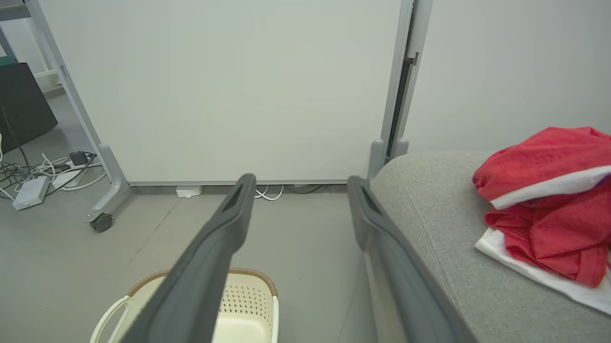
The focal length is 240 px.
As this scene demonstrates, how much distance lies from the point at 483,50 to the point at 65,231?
4.739 feet

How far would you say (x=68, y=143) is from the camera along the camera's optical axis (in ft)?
4.643

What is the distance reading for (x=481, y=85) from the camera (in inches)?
25.91

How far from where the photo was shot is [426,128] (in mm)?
746

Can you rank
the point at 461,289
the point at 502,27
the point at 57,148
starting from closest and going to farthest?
the point at 461,289, the point at 502,27, the point at 57,148

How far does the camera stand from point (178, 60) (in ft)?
2.132

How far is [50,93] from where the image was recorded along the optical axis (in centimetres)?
212.9

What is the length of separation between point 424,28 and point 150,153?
94.4cm

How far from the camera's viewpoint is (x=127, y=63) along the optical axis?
2.153 ft

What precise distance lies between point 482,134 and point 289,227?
2.309ft

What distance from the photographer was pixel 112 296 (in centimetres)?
58.9

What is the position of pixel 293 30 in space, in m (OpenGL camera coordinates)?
(-0.026, 0.369, -0.606)

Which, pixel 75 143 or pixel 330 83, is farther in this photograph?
pixel 75 143

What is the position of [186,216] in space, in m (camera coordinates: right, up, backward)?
(-0.423, -0.166, -0.837)

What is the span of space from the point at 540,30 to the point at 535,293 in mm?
722

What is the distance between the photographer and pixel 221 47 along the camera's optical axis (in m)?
0.631

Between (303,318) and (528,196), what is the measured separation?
50.4cm

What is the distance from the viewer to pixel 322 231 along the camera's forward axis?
0.760 m

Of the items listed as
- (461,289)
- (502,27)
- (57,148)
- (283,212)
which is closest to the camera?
(461,289)

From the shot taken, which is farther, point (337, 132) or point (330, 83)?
point (337, 132)

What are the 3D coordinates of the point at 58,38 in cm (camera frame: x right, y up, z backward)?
(-70.0, 37.9, -61.7)

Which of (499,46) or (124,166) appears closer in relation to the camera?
(499,46)

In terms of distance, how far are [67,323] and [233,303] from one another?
42.6 cm
